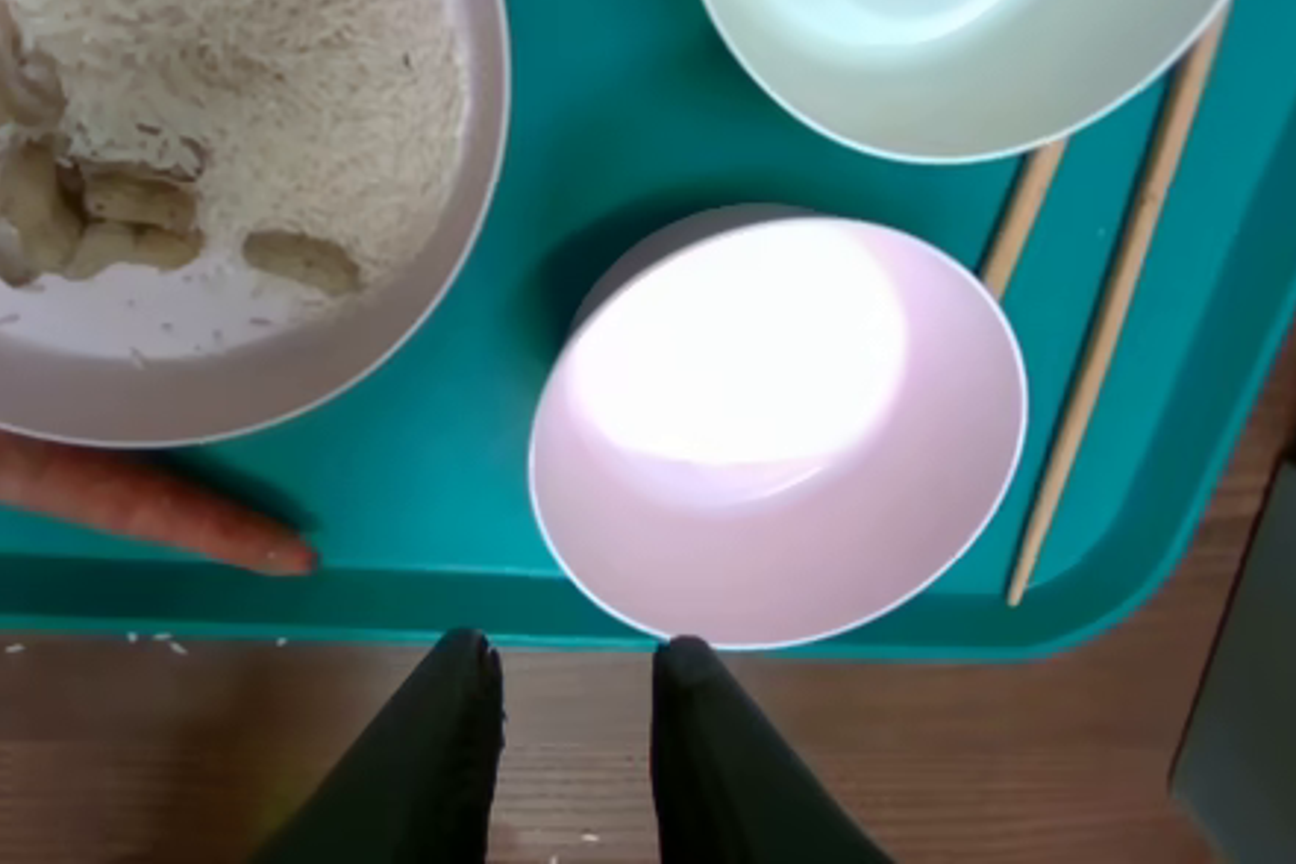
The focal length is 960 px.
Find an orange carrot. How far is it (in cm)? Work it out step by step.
Position in the image: (89, 486)
Opposite edges: (53, 516), (75, 449)
Apparent size = sqrt((75 - 53)^2 + (516 - 449)^2) = 71 px
Physical size ≈ 1.8 cm
Distance from the camera = focal length * physical size / apparent size = 960 * 1.8 / 71 = 24.3 cm
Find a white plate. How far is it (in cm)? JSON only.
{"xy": [136, 360], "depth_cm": 24.8}
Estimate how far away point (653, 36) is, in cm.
22.9
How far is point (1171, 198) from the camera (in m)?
0.258
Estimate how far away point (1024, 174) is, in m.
0.247
